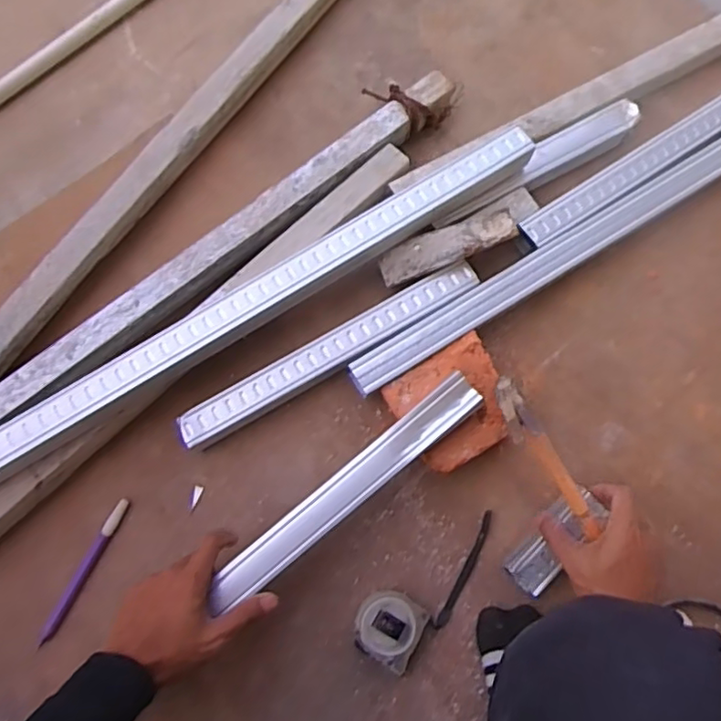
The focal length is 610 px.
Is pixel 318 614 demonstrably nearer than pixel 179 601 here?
No

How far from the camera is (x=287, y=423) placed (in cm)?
64.3

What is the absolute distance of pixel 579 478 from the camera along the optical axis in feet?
2.104

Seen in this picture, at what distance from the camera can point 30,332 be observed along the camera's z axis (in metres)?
0.618

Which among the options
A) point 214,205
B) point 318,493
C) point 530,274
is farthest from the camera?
point 214,205

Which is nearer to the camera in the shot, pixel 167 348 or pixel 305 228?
pixel 167 348

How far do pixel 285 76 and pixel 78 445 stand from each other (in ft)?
1.584

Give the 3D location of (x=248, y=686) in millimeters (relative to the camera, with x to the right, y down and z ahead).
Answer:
(-107, 312, 583)

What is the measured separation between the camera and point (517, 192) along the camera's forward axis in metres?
0.676

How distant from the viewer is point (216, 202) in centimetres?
70.6

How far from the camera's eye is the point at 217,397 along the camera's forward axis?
24.03 inches

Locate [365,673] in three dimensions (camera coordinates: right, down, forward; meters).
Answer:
(0.005, 0.300, 0.584)

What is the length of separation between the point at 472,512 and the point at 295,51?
1.886 ft

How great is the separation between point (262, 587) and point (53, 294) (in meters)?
0.362

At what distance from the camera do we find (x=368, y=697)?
1.900 feet

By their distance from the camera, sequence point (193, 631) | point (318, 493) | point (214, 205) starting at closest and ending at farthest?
point (193, 631)
point (318, 493)
point (214, 205)

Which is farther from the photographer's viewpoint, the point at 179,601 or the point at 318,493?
the point at 318,493

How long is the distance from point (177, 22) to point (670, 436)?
76.3cm

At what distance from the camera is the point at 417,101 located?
0.686m

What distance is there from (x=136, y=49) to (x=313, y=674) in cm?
75.0

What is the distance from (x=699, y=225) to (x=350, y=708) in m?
0.641

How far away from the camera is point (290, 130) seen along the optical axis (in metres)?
0.729

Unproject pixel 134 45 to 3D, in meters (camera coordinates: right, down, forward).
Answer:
(-0.283, -0.395, 0.763)
